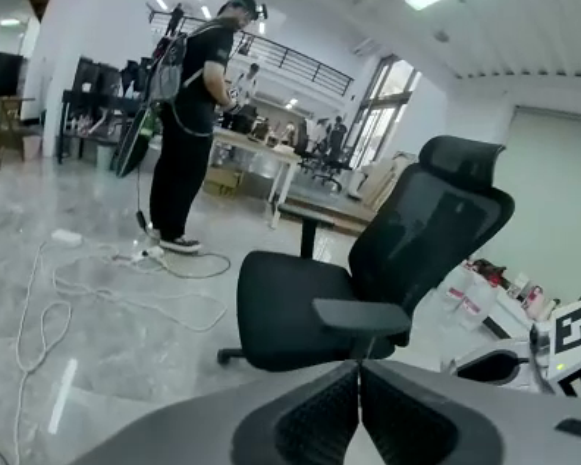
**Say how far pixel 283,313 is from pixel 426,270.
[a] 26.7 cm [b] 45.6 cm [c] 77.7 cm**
[b]

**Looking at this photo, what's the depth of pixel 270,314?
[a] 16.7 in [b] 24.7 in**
[b]

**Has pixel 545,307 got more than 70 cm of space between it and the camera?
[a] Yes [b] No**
[a]

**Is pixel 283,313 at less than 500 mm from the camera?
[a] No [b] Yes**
[a]

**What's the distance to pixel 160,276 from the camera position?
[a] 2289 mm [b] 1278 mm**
[b]

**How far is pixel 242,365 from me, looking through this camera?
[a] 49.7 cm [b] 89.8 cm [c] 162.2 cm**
[b]

